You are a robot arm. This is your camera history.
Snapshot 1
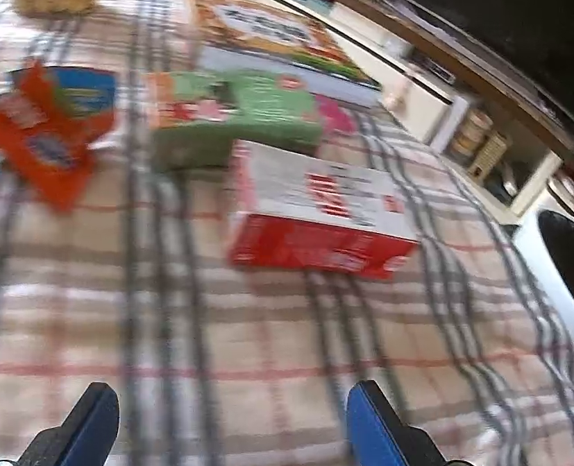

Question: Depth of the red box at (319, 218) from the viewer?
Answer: 17.4 cm

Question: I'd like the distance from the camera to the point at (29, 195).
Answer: 15.9 cm

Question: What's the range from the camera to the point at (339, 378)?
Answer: 16.1 cm

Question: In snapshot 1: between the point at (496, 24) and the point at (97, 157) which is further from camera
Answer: the point at (496, 24)

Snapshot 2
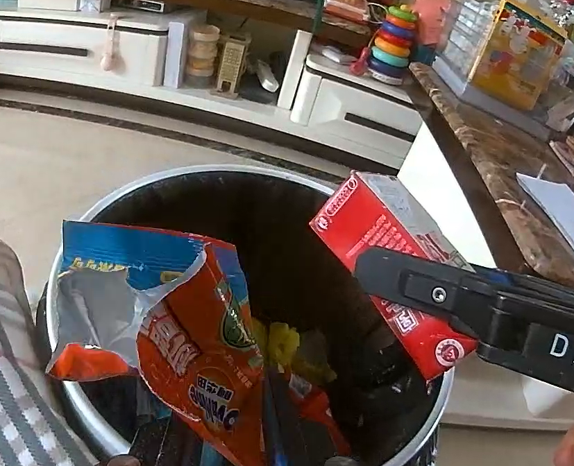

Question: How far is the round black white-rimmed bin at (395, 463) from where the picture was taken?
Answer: 14.7 cm

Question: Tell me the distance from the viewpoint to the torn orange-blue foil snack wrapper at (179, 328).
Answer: 9.2 cm

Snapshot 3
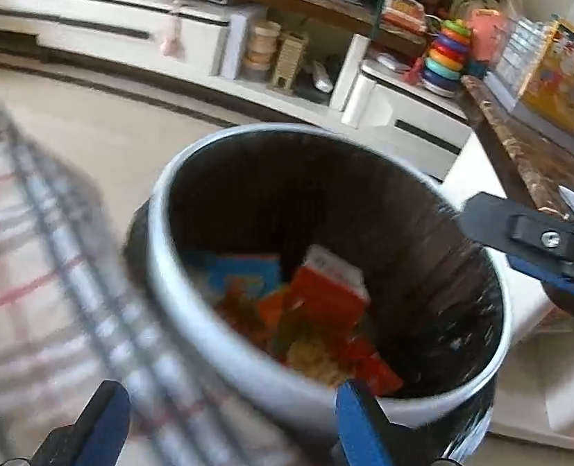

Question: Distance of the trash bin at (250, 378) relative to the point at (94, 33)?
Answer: 141.3 cm

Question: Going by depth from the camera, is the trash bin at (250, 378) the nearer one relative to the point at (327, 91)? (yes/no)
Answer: yes

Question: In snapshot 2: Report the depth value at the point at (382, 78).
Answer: 114.9 cm

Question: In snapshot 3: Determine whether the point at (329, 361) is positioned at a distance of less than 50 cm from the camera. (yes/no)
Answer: yes

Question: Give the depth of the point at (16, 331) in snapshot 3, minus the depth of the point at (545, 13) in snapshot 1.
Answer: -96.3 cm

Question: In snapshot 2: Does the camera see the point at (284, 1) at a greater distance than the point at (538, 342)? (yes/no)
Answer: yes

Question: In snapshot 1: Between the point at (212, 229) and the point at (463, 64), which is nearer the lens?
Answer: the point at (212, 229)

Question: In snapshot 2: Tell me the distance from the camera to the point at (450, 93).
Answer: 80.8 cm

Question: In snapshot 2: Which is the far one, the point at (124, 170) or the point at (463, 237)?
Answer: the point at (124, 170)

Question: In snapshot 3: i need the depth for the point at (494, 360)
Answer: 17.9 cm

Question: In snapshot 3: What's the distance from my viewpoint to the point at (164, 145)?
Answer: 112.0 cm

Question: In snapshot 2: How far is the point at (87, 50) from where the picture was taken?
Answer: 111.8 cm

